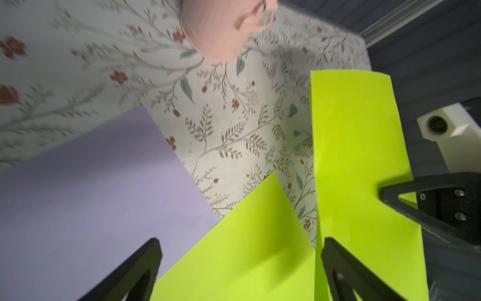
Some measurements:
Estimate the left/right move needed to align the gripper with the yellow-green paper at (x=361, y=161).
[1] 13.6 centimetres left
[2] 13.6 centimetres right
[2] 13.6 centimetres right
